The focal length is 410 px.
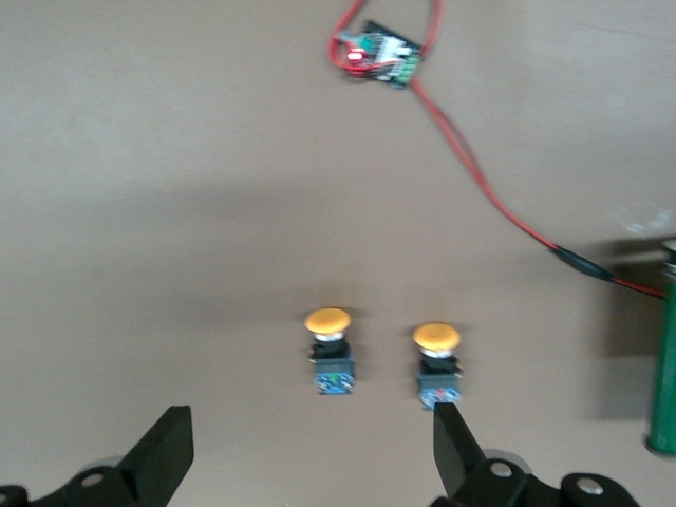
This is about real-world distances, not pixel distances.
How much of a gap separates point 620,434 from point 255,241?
41.0cm

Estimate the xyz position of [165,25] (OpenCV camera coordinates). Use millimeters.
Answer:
(-142, -188, 327)

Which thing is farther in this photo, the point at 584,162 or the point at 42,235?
the point at 42,235

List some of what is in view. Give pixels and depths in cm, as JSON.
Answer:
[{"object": "small circuit board", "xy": [374, 52], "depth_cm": 31.3}]

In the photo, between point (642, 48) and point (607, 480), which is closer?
point (607, 480)

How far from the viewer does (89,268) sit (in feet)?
1.303

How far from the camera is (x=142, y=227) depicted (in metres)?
0.381

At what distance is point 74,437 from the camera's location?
18.13 inches

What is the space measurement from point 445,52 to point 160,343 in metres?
0.378

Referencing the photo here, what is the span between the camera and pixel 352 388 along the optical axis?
15.29 inches

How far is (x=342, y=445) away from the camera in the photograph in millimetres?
437

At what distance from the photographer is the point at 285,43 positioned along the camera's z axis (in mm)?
325

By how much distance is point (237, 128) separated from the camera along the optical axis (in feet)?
1.141

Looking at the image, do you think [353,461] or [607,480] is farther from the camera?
[353,461]

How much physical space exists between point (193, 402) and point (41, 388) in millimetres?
171

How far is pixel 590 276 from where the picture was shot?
1.188ft

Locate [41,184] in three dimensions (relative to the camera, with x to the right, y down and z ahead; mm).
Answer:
(-277, -68, 375)

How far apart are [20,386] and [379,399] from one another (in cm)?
39.1
